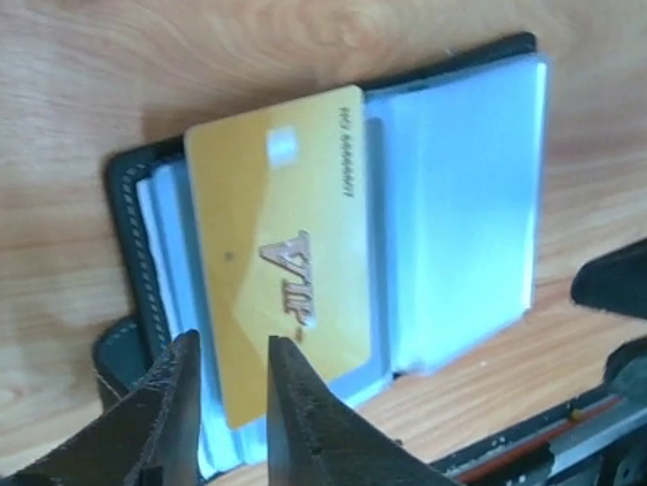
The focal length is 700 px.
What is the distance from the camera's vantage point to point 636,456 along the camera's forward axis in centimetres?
40.8

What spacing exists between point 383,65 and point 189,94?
6.5 cm

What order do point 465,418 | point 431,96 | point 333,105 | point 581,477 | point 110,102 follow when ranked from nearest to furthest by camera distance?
point 110,102
point 333,105
point 431,96
point 465,418
point 581,477

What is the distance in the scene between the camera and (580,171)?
294 mm

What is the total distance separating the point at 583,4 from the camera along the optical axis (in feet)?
0.86

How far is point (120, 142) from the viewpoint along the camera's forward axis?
0.529 ft

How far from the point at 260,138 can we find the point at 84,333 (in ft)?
0.21

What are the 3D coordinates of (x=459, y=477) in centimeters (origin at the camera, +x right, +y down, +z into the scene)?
(5.8, 10.2, 30.8)

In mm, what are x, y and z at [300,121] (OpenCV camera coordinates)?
(-6, -30, 177)

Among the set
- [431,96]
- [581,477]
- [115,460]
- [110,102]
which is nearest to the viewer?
[115,460]

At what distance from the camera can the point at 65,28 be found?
5.74 inches

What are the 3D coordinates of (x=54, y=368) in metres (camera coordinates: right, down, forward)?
(-0.067, 0.031, 0.165)

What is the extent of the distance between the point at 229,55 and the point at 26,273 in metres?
0.07

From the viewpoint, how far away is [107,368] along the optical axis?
0.563ft

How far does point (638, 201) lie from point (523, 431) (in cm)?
11.7

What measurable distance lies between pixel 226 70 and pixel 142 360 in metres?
0.08

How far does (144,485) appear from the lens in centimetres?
7.4

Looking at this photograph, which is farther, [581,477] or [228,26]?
[581,477]

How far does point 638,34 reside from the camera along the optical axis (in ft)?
0.96

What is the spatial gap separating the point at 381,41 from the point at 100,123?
89mm

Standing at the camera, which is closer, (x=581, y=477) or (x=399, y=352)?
(x=399, y=352)

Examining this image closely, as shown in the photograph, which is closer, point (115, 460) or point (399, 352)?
point (115, 460)

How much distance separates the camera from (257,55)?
179 mm
